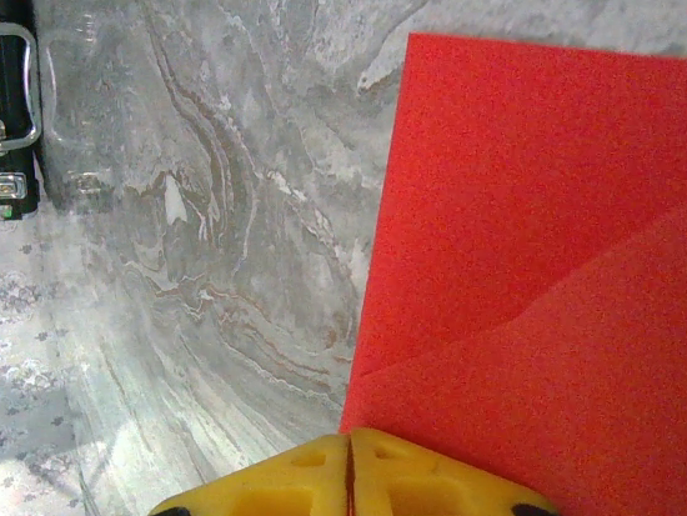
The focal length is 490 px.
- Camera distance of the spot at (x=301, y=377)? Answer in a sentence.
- The spot at (x=301, y=377) lies at roughly 4.7 inches from the camera.
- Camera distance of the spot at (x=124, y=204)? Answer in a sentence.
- The spot at (x=124, y=204) lies at roughly 9.2 inches from the camera.
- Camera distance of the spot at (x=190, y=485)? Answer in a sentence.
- The spot at (x=190, y=485) lies at roughly 8.5 inches from the camera.
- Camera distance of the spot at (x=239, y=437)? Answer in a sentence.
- The spot at (x=239, y=437) lies at roughly 6.3 inches from the camera.
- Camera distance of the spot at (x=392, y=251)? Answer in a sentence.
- The spot at (x=392, y=251) lies at roughly 3.2 inches from the camera.
